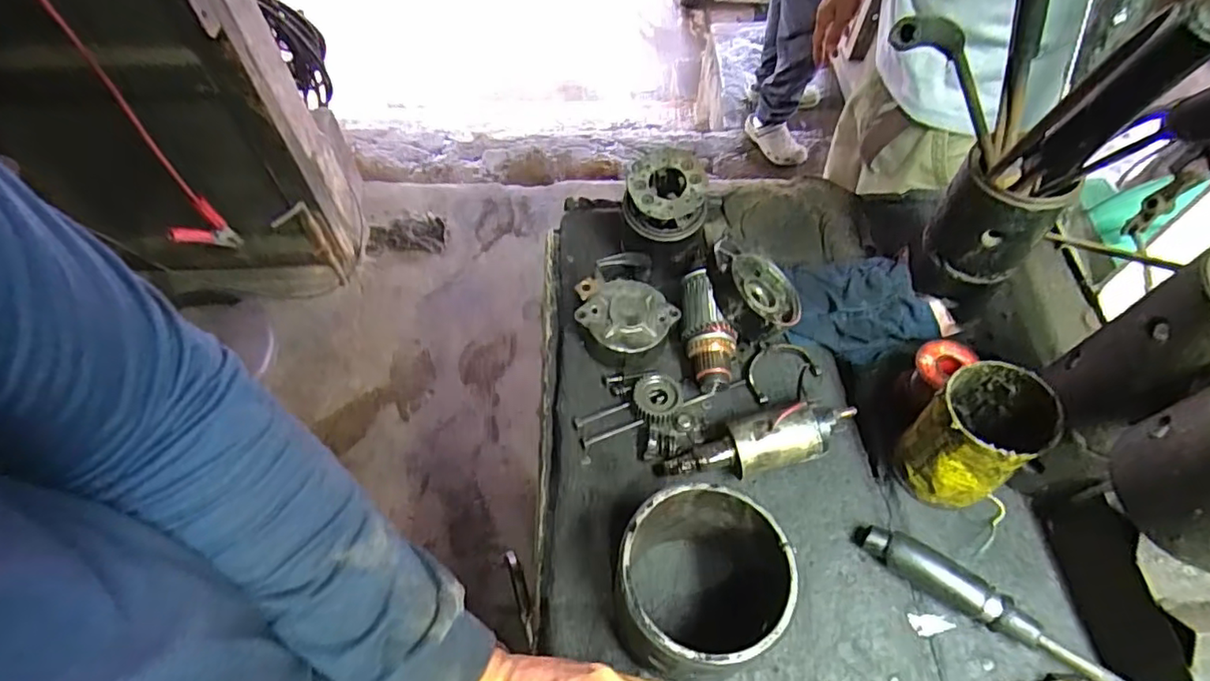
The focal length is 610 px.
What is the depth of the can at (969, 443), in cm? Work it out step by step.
Edge pixels: (904, 487), (1043, 379)
Actual size ≈ 13.6 cm
Size in pixels = √((1043 − 904)² + (487 − 379)²) = 176 px
Distance from the camera = focal length × actual size ÷ size in pixels = 610 × 13.6 ÷ 176 = 47.1 cm
